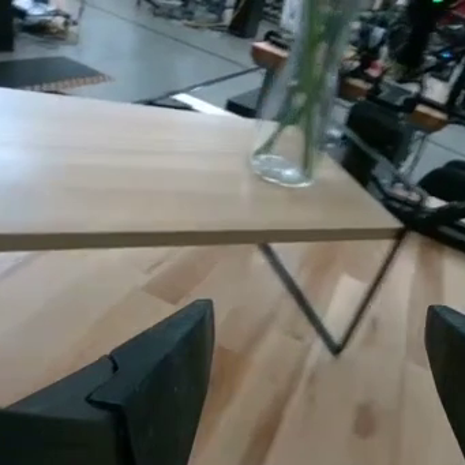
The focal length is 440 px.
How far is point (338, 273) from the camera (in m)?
0.55
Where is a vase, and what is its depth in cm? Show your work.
Position in the image: (300, 97)
Endpoints: (274, 81), (335, 96)
Apparent size = sqrt((335 - 274)^2 + (96 - 81)^2) = 63 px
Actual size ≈ 4.7 cm
Depth = focal length * actual size / apparent size = 440 * 4.7 / 63 = 32.8 cm
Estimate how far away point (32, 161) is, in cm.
27.2
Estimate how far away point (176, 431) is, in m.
0.08
